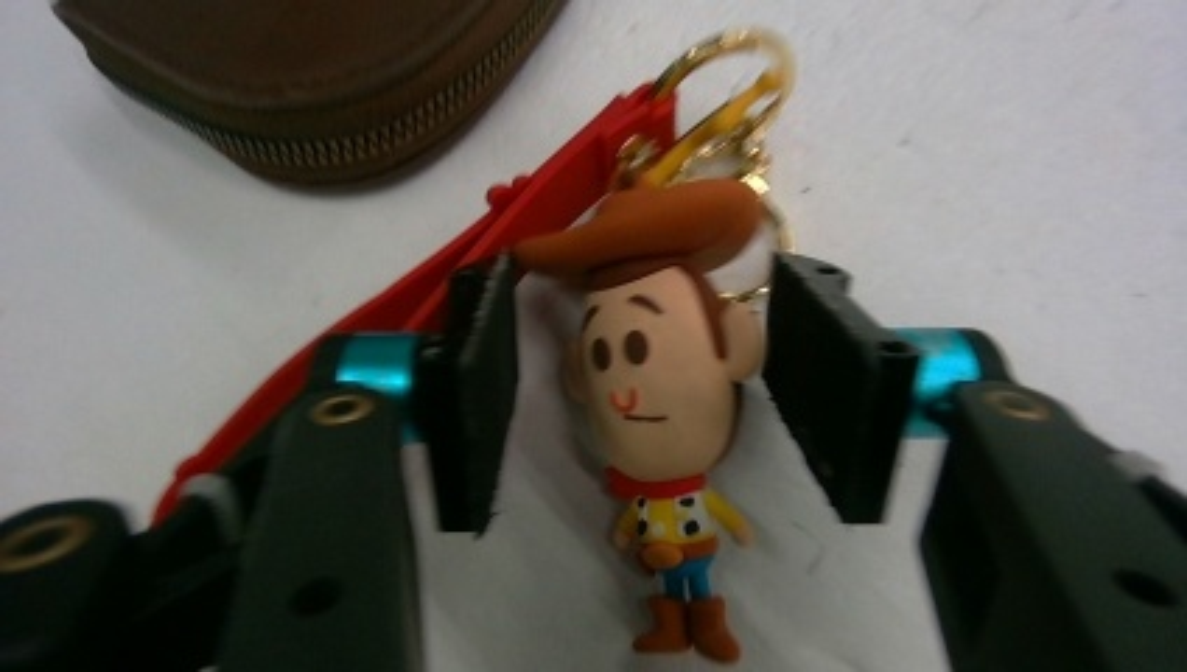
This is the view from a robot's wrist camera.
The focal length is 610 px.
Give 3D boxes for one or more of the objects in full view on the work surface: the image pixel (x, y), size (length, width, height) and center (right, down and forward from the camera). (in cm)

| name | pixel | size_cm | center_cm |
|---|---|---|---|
| cowboy figurine keychain | [656, 359] | [9.4, 4.2, 2.1] | [0.8, 0.3, 10.5] |

